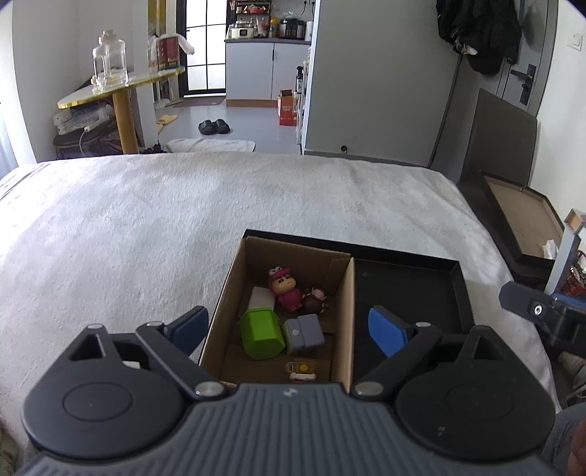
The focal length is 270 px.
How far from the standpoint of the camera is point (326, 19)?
1.120 meters

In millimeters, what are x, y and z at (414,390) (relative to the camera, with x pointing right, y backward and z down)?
(31, -55, 37)

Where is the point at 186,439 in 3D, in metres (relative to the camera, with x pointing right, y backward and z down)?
(-0.020, -0.041, 0.039)

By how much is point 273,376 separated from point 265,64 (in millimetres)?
2760

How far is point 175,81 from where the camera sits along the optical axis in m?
2.668

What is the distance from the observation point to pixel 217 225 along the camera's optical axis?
1.758 ft

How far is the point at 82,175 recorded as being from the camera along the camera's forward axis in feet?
2.210

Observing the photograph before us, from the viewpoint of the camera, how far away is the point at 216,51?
2498 millimetres

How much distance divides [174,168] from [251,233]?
402 mm

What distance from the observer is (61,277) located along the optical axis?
39.4 centimetres

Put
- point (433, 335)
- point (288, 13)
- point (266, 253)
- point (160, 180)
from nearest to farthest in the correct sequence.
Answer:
1. point (433, 335)
2. point (266, 253)
3. point (160, 180)
4. point (288, 13)

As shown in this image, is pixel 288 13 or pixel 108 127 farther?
pixel 288 13

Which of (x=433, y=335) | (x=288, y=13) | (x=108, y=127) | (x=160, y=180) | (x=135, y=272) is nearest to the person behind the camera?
(x=433, y=335)

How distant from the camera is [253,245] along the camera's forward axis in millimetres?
368

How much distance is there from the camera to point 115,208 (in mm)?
564

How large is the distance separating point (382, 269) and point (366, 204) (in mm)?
216

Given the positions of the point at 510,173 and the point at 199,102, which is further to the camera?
the point at 199,102

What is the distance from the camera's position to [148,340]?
0.078 metres

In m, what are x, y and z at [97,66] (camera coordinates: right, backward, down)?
(-0.636, -0.582, -0.586)

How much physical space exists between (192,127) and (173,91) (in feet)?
3.926

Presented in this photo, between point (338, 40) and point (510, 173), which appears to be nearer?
point (510, 173)

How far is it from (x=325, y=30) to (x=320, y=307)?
1522mm

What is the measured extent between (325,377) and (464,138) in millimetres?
1629
